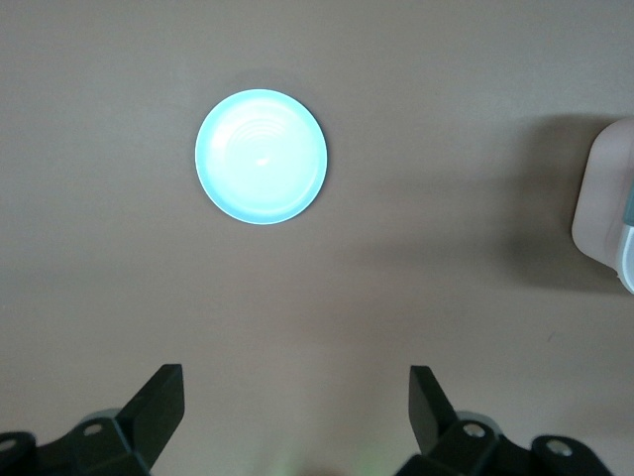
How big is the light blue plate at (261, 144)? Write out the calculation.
True span: about 18.5 cm
Edge pixels: (261, 89), (261, 223)
Span in the image = 223 - 89 = 134 px
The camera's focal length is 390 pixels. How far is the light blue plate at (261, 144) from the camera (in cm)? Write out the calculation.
Distance = focal length * true span / span in the image = 390 * 18.5 / 134 = 53.8 cm
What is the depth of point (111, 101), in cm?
54.0
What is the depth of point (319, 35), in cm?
51.4
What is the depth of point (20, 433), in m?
0.10
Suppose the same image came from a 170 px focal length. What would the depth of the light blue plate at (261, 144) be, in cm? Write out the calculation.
Distance = focal length * true span / span in the image = 170 * 18.5 / 134 = 23.5 cm
